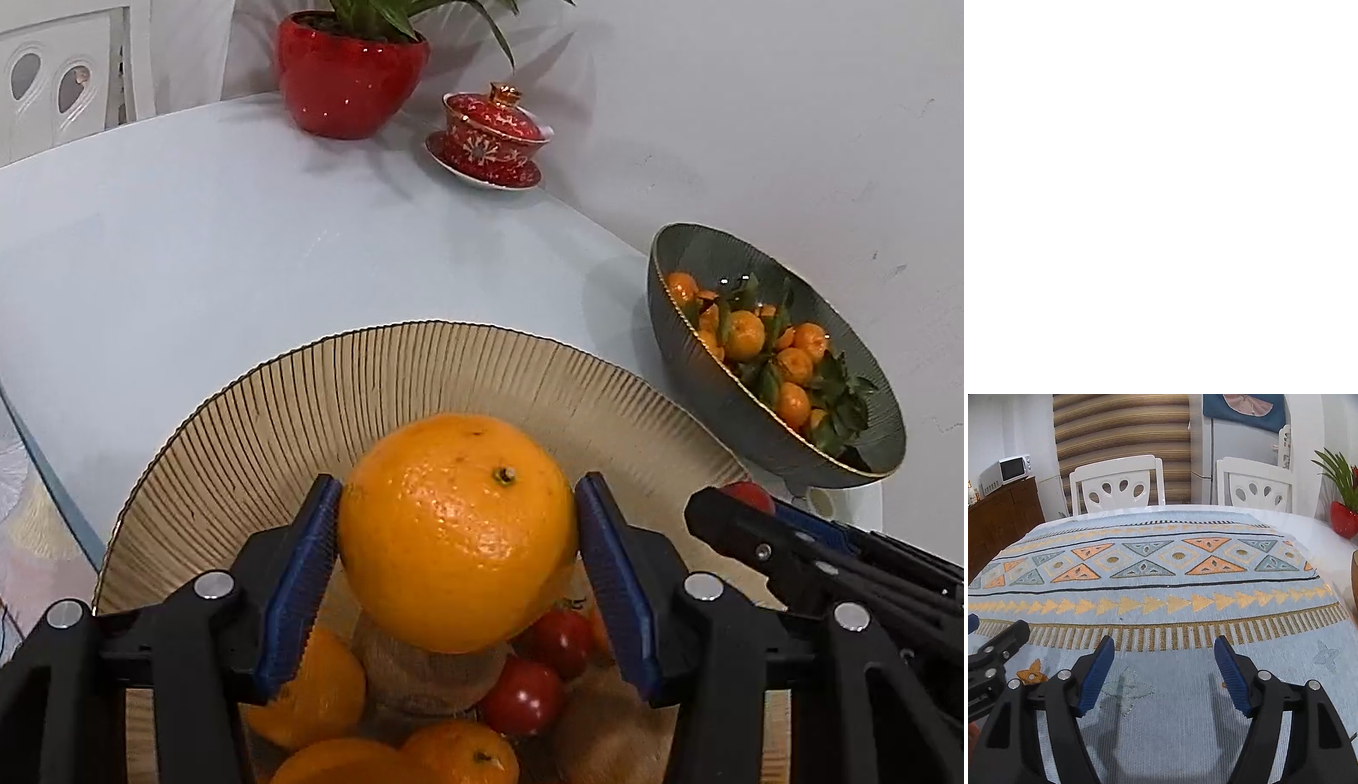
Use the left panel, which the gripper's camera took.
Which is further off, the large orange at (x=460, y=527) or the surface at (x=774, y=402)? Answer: surface at (x=774, y=402)
